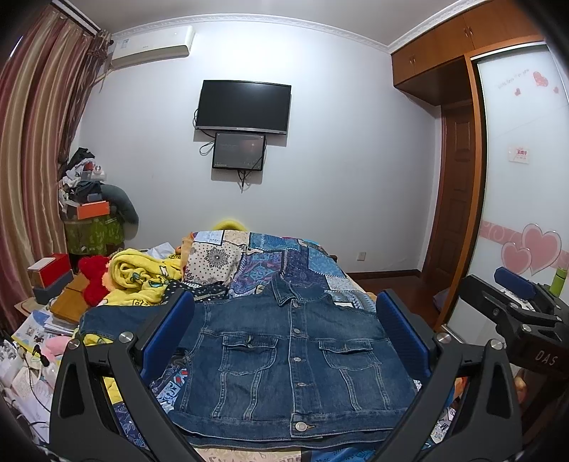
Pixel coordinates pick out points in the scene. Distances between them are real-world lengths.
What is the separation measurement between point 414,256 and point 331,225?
118.0cm

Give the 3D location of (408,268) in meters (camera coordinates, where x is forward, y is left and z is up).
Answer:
(2.250, -1.440, -0.435)

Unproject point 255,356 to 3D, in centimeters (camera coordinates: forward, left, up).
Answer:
(41.9, 6.6, -27.3)

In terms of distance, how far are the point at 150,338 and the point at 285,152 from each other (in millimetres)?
1785

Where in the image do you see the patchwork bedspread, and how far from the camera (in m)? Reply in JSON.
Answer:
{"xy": [270, 256], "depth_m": 0.954}

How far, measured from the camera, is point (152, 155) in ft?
4.967

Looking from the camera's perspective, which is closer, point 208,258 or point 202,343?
point 202,343

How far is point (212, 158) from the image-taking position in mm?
1624

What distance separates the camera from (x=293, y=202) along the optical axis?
1.833 m

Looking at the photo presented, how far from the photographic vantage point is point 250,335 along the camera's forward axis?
0.482m

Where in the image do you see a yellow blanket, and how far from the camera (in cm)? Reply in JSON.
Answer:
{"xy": [142, 277], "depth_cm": 61.0}

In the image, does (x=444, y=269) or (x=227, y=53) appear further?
(x=444, y=269)

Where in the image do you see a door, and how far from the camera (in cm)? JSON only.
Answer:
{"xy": [459, 213], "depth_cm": 168.9}

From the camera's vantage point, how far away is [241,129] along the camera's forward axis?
1543 mm

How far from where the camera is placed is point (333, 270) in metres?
1.040

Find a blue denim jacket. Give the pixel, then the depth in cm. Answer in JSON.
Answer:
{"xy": [285, 352], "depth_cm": 43.7}

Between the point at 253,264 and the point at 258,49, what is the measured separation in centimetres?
182.5

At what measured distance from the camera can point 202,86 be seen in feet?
4.546

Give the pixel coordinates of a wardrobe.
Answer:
(519, 213)

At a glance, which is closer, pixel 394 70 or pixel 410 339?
pixel 410 339

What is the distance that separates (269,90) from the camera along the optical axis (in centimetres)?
149.6

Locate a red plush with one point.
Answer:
[94,277]

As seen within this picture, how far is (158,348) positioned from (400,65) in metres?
2.570
